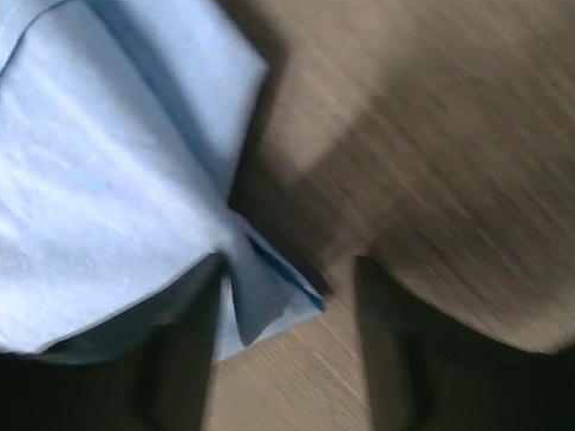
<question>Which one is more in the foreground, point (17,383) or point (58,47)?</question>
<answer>Point (17,383) is closer.</answer>
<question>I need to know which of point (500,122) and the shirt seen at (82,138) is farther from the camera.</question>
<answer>The shirt seen at (82,138) is the farther one.</answer>
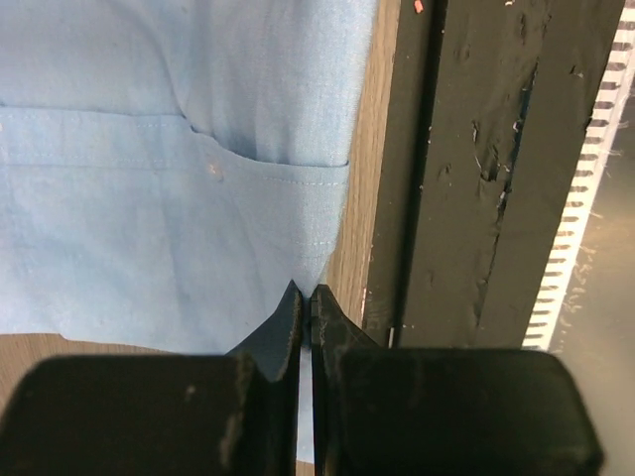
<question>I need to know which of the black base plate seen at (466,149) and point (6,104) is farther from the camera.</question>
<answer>The black base plate seen at (466,149) is the farther one.</answer>
